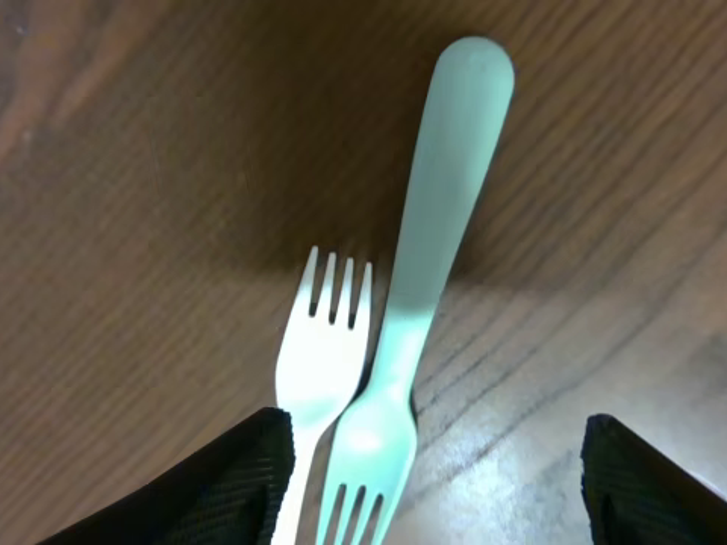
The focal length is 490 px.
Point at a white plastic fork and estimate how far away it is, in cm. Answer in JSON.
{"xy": [323, 345], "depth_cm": 15.2}
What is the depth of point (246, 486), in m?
0.08
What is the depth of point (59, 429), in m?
0.16
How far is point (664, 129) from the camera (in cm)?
13.9
